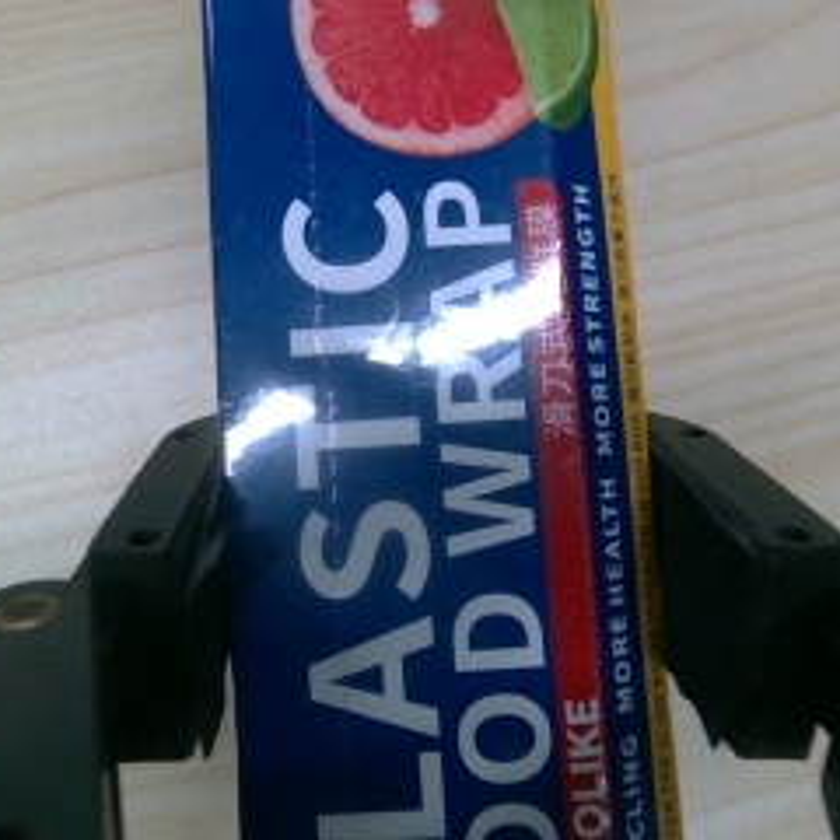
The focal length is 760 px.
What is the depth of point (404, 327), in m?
0.088
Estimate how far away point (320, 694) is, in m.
0.084
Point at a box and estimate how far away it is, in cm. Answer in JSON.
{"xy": [453, 687], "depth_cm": 8.3}
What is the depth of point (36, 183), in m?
0.135
